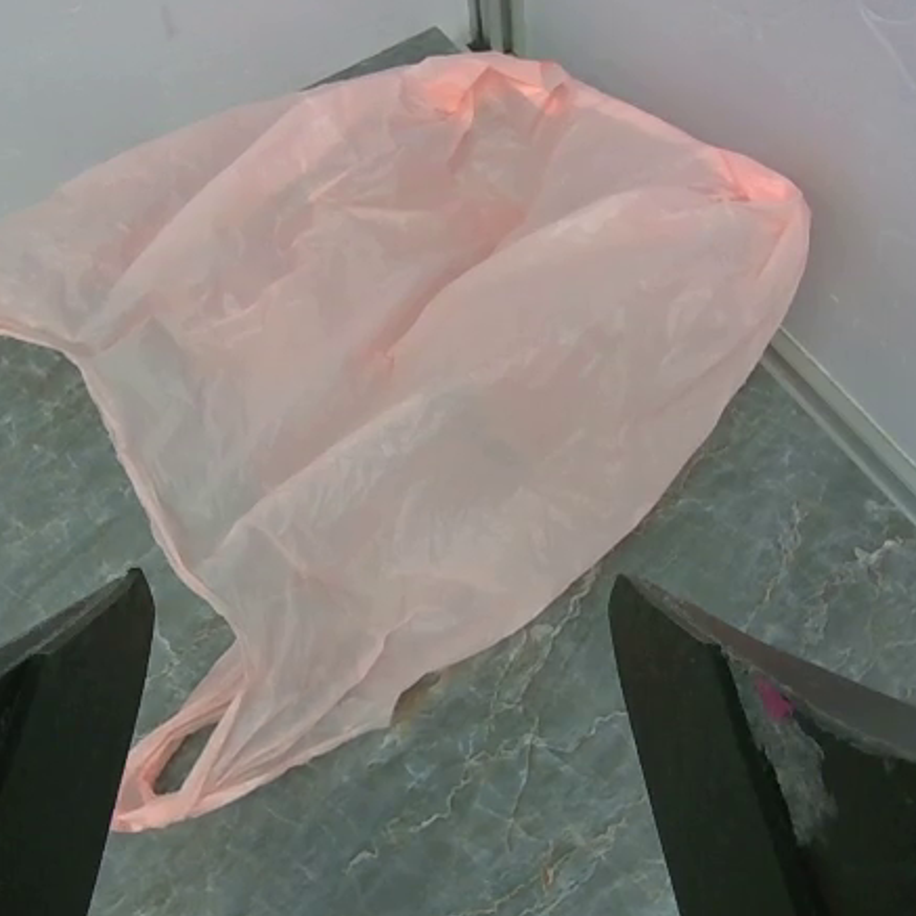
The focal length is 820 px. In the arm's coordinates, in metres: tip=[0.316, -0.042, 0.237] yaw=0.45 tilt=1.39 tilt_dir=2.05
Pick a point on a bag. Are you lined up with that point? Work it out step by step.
Bag: pixel (405, 330)
Where the gripper would land if lowered vertically: (490, 799)
Error right in the picture ≈ -0.022 m
Error up in the picture ≈ 0.213 m
Picture right, in the arm's axes = (cos(yaw), sin(yaw)) = (cos(0.45), sin(0.45)) = (0.900, 0.435)
Picture up, in the arm's axes = (-sin(yaw), cos(yaw)) = (-0.435, 0.900)
Move = error right × picture right + error up × picture up = -0.022 × (0.900, 0.435) + 0.213 × (-0.435, 0.900) = (-0.112, 0.182) m
Goal = tip + move = (0.316, -0.042) + (-0.112, 0.182) = (0.204, 0.140) m
Distance to move = √((-0.112)² + 0.182²) = 0.214 m
Lined up (within 0.02 m)? 0.214 ≥ 0.02, so no
